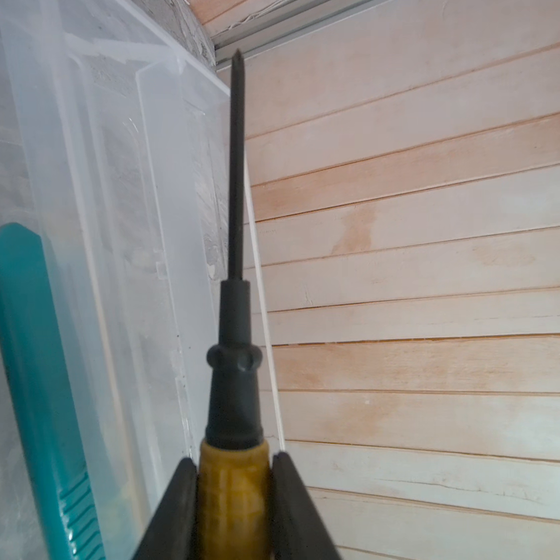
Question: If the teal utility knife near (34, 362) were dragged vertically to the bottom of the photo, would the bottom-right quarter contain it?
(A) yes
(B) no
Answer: B

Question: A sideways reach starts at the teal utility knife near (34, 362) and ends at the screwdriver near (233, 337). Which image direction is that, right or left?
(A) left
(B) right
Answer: B

